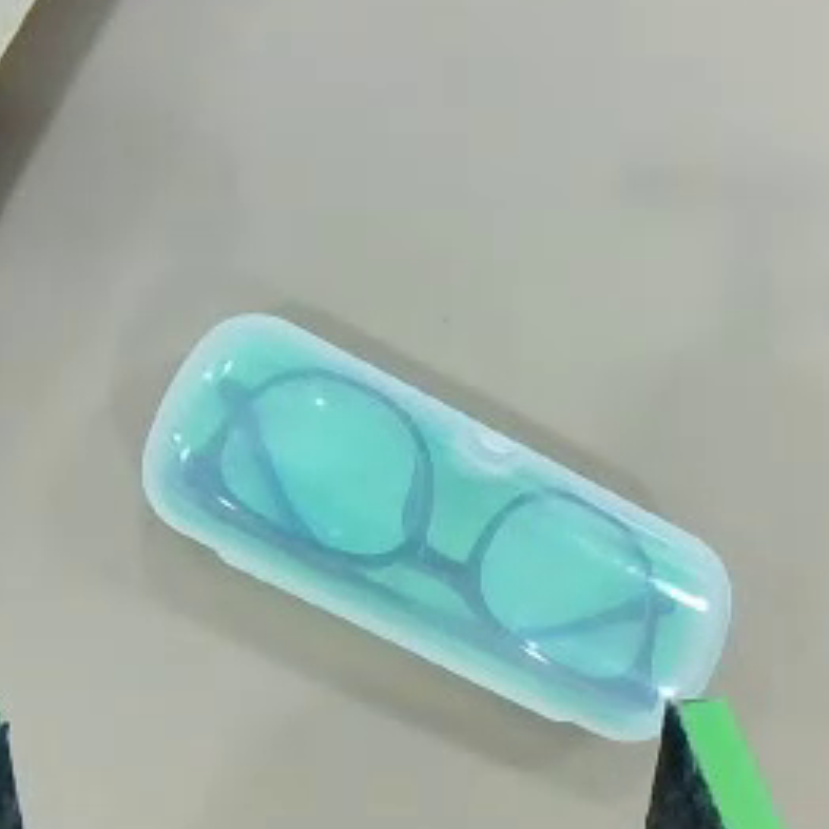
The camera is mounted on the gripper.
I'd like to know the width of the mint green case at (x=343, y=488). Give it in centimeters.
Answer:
6.0 cm, roughly.
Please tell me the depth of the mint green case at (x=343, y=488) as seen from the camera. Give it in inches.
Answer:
Somewhere near 11.3 in.
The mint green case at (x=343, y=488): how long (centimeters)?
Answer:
around 16.4 cm
